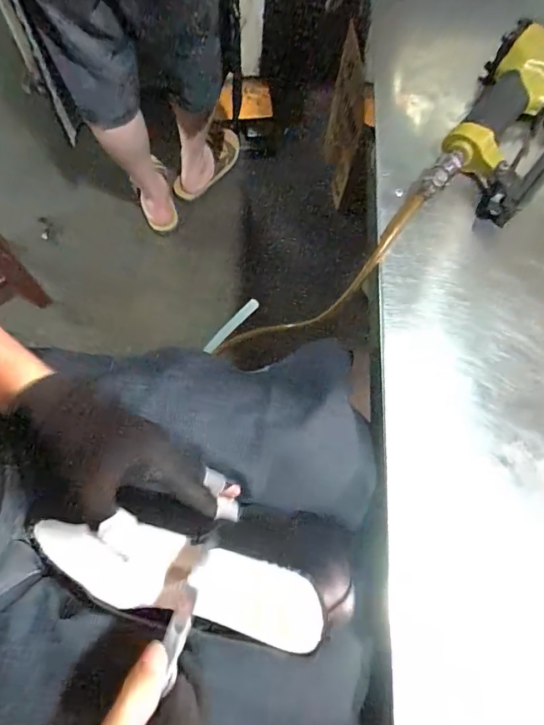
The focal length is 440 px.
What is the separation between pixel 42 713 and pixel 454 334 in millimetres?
464

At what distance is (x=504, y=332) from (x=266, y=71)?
1263 millimetres

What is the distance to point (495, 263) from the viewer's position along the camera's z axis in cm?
45.0

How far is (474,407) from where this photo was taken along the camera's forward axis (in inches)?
15.45

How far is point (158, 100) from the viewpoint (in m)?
1.037

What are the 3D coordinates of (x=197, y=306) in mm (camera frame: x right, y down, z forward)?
(-244, -172, 1422)

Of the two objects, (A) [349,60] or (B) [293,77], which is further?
(B) [293,77]

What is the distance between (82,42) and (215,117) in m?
0.578

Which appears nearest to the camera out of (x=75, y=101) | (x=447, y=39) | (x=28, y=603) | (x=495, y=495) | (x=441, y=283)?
(x=28, y=603)

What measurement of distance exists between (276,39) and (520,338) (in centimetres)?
115.0

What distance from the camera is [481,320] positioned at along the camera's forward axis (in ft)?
1.407

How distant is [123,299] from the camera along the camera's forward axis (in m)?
1.439

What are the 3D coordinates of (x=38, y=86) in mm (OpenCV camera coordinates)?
(-644, -751, 1241)

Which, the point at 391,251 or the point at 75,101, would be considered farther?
the point at 75,101

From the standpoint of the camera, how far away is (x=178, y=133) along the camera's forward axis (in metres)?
1.101

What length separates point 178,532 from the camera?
0.308 metres

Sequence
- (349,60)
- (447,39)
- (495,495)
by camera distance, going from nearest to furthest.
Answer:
(495,495) → (349,60) → (447,39)

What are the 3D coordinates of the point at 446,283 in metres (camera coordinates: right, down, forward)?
(0.167, -0.074, 0.440)

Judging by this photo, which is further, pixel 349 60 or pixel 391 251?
pixel 349 60

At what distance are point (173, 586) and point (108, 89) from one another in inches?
35.02

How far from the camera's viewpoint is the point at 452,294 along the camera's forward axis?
17.15 inches

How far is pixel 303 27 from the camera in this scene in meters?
1.126

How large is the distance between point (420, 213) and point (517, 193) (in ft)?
0.301
